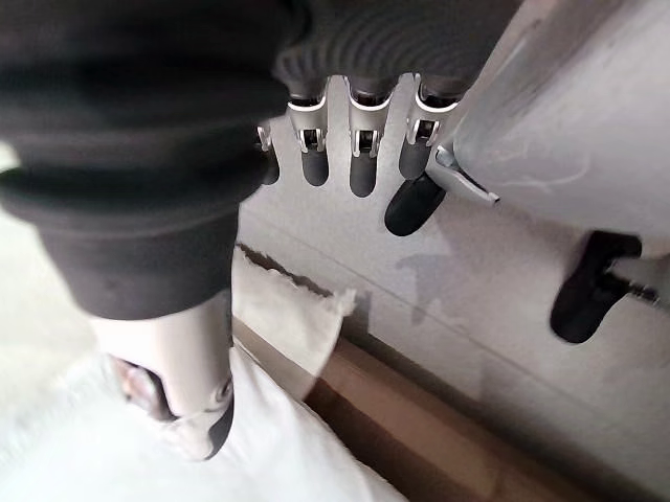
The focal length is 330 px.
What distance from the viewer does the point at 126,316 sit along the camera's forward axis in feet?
0.253

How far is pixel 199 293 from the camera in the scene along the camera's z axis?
82 millimetres

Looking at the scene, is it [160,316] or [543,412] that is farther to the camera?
[543,412]

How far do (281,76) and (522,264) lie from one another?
0.609 metres

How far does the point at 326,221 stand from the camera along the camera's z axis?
681 millimetres

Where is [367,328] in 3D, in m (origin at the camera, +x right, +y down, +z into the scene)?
(0.104, 0.133, 0.707)

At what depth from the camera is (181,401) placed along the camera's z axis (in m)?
0.099

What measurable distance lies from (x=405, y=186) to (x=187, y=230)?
0.556m

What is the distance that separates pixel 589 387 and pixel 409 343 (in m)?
0.307

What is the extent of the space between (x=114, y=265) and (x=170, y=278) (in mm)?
11

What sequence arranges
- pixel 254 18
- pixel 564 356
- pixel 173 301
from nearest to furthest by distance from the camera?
pixel 254 18 < pixel 173 301 < pixel 564 356

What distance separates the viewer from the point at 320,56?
0.069 metres

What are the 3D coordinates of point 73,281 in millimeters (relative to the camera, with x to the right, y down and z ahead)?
(-49, 3, 67)

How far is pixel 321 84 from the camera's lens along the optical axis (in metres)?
0.136

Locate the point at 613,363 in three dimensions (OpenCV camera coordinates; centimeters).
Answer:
(49.2, 16.1, 55.0)

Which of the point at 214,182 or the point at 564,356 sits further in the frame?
the point at 564,356

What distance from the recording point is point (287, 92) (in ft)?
0.218

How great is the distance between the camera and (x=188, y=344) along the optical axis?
0.090m

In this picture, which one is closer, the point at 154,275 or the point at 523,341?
the point at 154,275

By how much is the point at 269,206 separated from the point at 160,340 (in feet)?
2.180

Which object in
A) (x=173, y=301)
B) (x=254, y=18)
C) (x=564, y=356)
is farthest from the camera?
(x=564, y=356)

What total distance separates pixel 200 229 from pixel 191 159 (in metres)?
0.015

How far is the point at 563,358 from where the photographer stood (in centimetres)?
57.6
